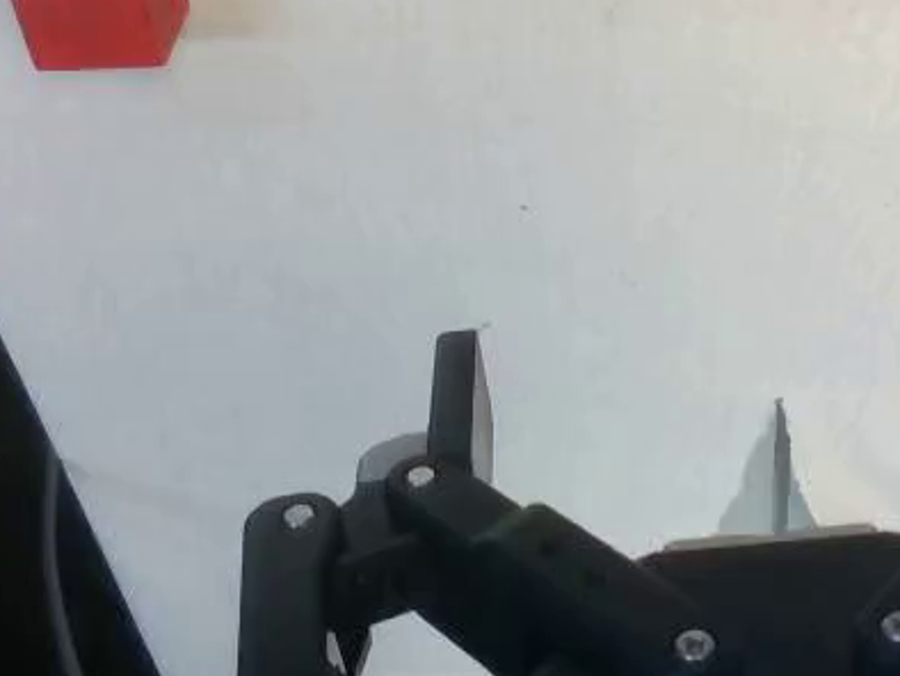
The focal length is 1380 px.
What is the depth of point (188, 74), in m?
0.58
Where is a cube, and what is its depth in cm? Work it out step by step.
Pixel: (92, 3)
Opposite edges: (14, 9), (188, 9)
Size in pixels = 188 - 14 = 174 px
True size ≈ 6.5 cm
Distance from the camera = focal length · true size / size in pixels = 1380 · 6.5 / 174 = 51.6 cm
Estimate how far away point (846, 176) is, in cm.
60.5
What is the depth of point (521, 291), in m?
0.65
